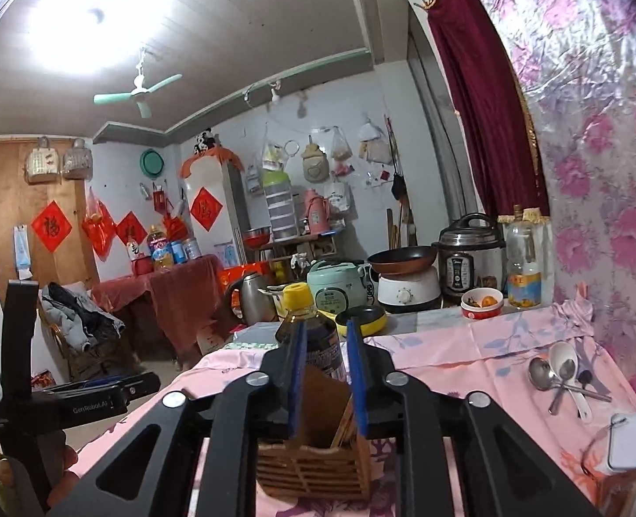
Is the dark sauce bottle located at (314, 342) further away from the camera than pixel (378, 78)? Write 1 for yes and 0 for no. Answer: 0
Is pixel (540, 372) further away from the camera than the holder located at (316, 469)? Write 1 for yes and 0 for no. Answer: 1
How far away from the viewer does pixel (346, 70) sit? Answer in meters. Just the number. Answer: 2.096
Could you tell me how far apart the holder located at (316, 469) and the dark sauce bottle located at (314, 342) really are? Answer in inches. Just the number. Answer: 6.0
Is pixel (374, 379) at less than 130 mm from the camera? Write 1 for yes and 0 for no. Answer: 1
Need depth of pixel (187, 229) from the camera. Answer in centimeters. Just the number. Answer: 289.2
